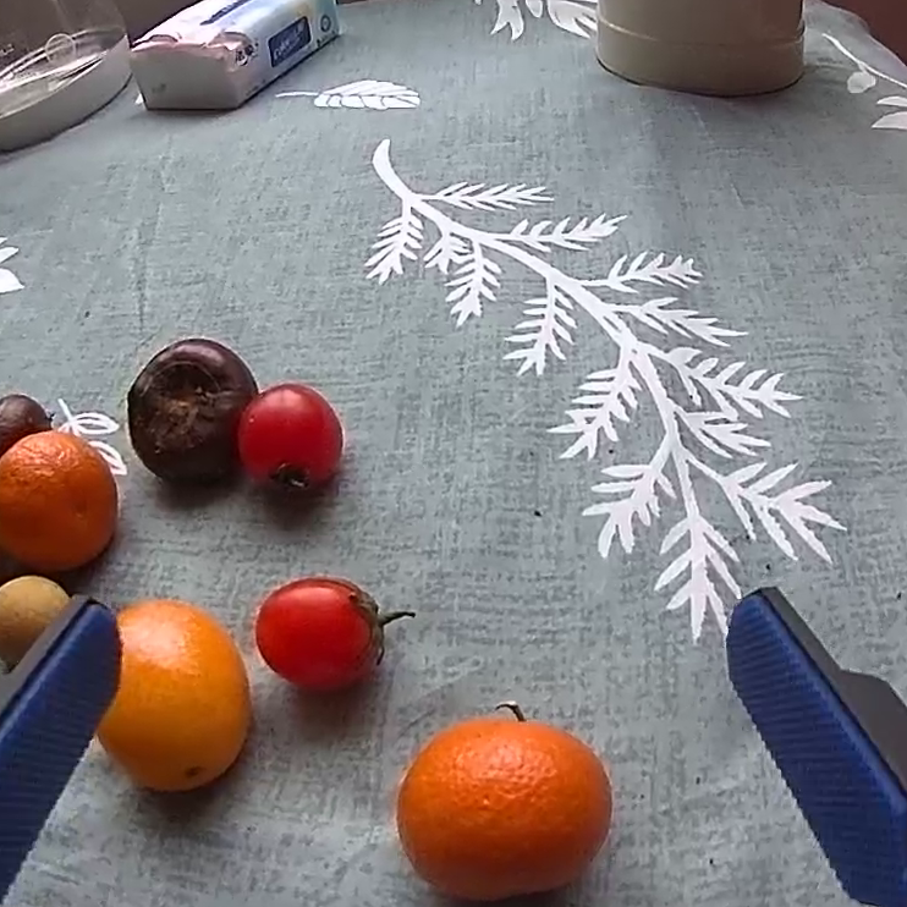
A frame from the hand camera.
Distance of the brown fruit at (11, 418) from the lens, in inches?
Somewhere near 8.1 in.
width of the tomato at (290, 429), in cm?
Just about 2.9 cm.
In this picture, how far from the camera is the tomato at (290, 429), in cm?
Approximately 19.8 cm.
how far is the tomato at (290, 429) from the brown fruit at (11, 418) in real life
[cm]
It comes to 9.0 cm.
